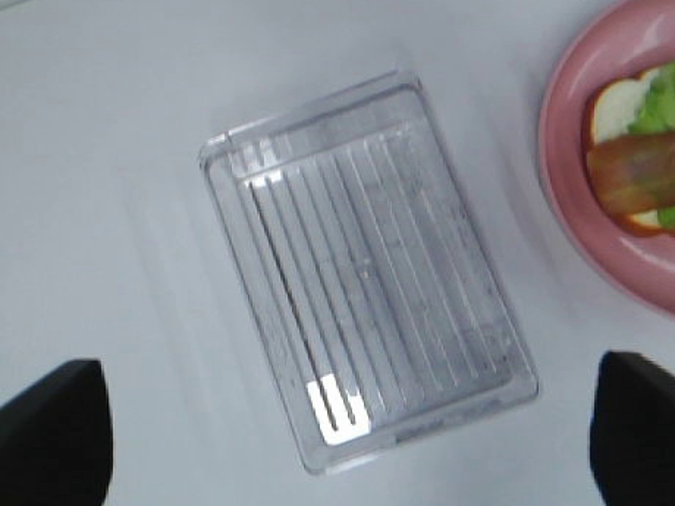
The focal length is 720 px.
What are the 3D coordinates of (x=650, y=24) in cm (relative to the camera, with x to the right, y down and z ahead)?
(18.6, -13.6, 42.5)

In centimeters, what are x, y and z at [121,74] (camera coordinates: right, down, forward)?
(-13.9, -11.5, 46.5)

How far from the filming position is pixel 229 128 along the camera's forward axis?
455 millimetres

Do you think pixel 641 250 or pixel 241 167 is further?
pixel 241 167

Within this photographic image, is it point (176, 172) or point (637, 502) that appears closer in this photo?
point (637, 502)

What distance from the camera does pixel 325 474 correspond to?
1.405ft

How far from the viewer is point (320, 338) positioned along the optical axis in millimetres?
436

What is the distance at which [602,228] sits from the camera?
419 mm

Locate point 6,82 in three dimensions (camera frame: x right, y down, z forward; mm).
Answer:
(-214, -111, 472)

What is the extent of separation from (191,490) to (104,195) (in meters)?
0.19

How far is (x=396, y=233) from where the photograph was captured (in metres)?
0.44

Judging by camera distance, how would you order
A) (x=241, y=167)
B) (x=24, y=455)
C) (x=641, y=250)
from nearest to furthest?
1. (x=24, y=455)
2. (x=641, y=250)
3. (x=241, y=167)

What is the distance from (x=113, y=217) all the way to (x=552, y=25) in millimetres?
298

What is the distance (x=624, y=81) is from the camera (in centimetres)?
41.3

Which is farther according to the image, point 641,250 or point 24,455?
point 641,250

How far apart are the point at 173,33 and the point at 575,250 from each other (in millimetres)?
286

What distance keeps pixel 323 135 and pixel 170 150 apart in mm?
97

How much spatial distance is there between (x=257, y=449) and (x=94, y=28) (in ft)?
0.94

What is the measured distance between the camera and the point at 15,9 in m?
0.48

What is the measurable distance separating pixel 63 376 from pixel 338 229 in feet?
1.10

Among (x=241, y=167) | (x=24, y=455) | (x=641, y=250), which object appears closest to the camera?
(x=24, y=455)

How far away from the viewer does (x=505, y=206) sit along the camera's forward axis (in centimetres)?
43.4

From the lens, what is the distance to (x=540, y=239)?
430mm
